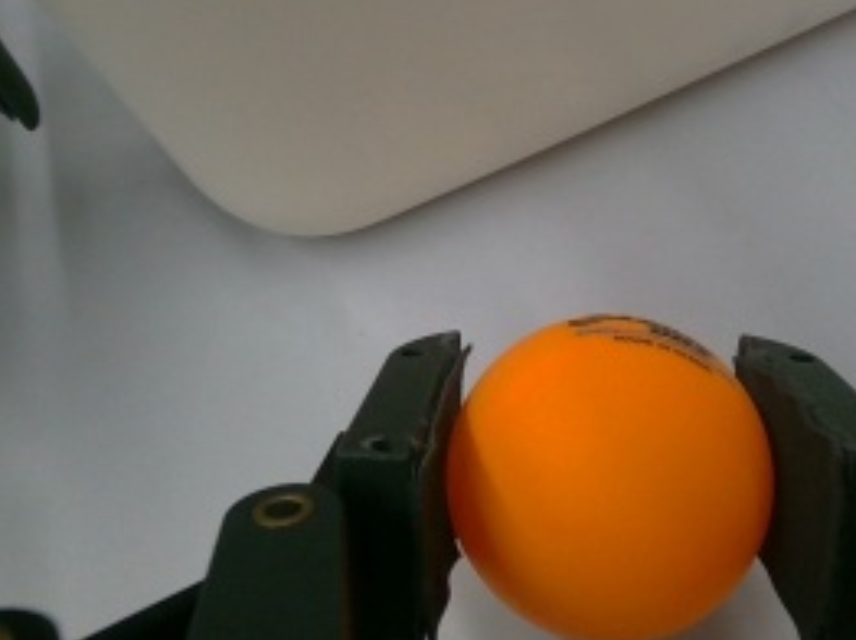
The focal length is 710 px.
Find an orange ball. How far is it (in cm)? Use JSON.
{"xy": [612, 478], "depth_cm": 6.5}
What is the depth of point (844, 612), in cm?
6.5
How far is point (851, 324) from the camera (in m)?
0.14
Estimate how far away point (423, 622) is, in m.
0.06
